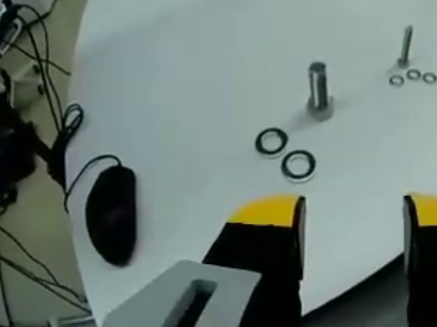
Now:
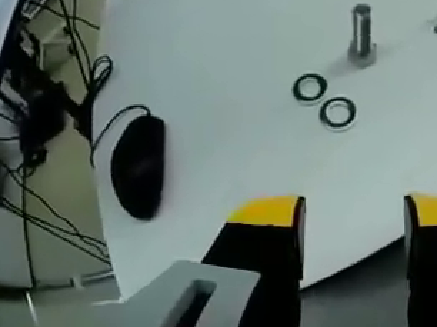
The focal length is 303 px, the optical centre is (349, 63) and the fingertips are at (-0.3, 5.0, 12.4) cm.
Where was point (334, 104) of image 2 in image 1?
[294, 156]
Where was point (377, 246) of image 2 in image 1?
[353, 282]
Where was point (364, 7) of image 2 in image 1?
[320, 65]
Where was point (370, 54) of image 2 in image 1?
[328, 108]
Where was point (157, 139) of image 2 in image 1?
[129, 188]
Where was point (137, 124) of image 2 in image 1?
[109, 174]
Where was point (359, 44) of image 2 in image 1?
[316, 100]
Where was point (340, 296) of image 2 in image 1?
out of view
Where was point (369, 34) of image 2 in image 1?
[325, 90]
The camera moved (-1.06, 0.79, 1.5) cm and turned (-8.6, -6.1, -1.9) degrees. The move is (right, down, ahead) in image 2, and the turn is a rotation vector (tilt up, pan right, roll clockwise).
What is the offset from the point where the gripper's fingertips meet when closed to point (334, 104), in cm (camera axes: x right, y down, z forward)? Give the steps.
Same point in image 1: (294, 156)
Lens distortion: small
With the camera's turn undone = (294, 156) rotated by (8.6, 6.1, 1.9) degrees = (326, 106)
Shift in x = 326 - 334 = -8 px, too small to triangulate
Depth by eye ~ 29.2 cm
Right of the camera = (x - centre x) * depth / focal length = (334 - 349) * 29.2 / 303 = -1.4 cm
Down from the camera = (y - centre y) * depth / focal length = (104 - 63) * 29.2 / 303 = 4.0 cm
From the fingertips = (right, down, depth) - fingertips = (-1.4, 4.0, 29.2) - (-0.3, 5.0, 12.4) = (-1.1, -1.0, 16.8) cm
Between the fingers? no
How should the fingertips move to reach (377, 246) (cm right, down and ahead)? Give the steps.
Same point in image 1: (353, 282)
Lens distortion: too large to triangulate
Depth by eye ~ 21.0 cm
Right of the camera ~ 2.3 cm
Down from the camera ~ 14.6 cm
From the fingertips = (right, down, depth) - fingertips = (2.3, 14.6, 21.0) - (-0.3, 5.0, 12.4) = (2.6, 9.6, 8.6) cm
Between the fingers? no
